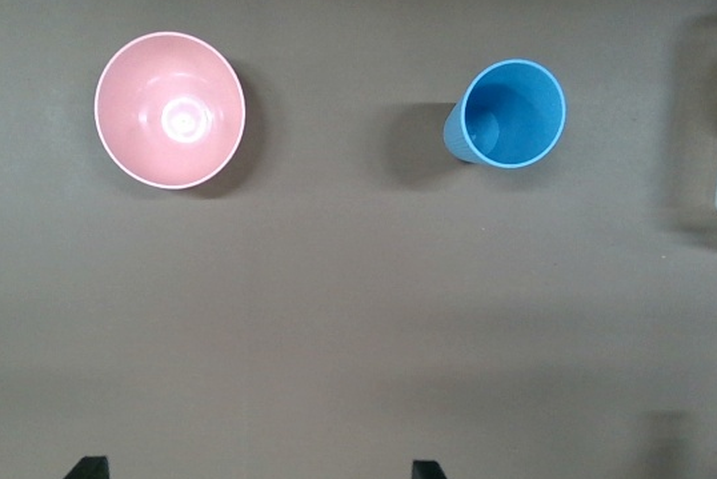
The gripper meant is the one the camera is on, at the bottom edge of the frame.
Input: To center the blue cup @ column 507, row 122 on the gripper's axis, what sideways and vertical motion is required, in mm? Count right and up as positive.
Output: 210, 174
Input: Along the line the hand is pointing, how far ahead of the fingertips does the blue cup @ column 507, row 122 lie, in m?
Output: 0.341
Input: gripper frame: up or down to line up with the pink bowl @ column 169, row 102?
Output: up
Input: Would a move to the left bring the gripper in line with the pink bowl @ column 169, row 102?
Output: yes
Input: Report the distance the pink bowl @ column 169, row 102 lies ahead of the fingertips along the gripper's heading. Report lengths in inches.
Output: 14.4
